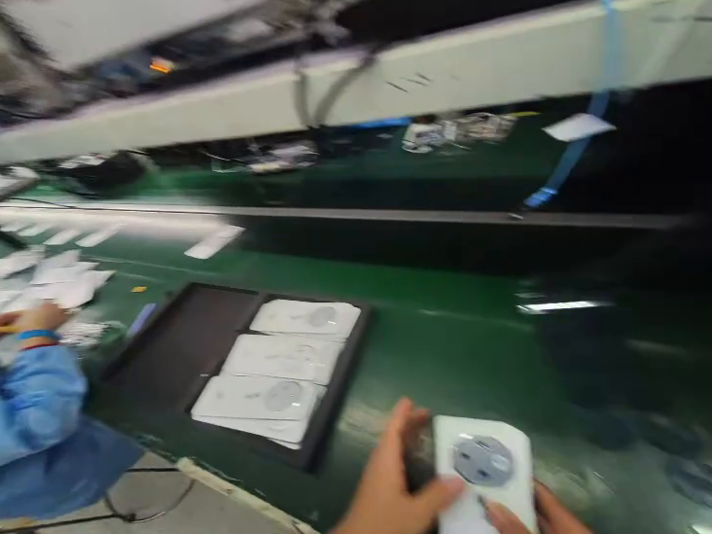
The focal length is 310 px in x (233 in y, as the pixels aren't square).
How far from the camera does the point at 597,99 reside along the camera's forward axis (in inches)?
36.48

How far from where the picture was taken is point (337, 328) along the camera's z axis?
0.501 meters

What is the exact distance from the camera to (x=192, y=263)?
757mm

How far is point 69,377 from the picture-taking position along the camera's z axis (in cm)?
48.9

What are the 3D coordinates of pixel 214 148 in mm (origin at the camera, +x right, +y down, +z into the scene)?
(-547, -608, 1119)

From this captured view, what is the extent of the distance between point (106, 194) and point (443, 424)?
6.298ft

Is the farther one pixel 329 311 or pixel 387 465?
pixel 329 311

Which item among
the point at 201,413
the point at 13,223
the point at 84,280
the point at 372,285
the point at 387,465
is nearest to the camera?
the point at 387,465

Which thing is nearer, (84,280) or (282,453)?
(282,453)

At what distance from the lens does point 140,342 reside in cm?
55.7

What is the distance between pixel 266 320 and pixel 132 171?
1.421 m

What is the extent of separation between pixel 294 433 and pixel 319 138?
112.5 centimetres

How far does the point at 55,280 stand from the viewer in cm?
82.7

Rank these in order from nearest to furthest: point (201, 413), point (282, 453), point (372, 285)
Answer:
point (282, 453) < point (201, 413) < point (372, 285)

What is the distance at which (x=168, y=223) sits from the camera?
3.130 ft

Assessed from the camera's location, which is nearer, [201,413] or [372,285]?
[201,413]

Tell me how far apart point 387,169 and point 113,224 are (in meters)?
1.045

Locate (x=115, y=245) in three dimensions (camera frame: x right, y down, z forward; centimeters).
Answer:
(-78.8, -9.2, 91.7)

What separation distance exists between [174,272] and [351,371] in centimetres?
56.0

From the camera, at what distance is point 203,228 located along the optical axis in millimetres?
902

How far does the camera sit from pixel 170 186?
4.301ft

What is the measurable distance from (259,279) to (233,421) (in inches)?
13.23

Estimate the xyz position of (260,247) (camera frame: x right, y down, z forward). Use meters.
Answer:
(-0.247, -0.067, 0.768)
